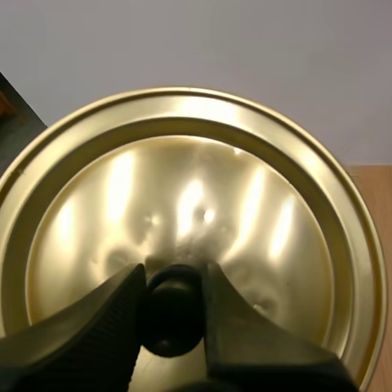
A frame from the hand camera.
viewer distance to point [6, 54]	436 millimetres.
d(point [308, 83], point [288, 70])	34 millimetres.
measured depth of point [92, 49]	402 millimetres.
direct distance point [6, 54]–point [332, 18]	412 millimetres.
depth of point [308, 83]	386 millimetres.
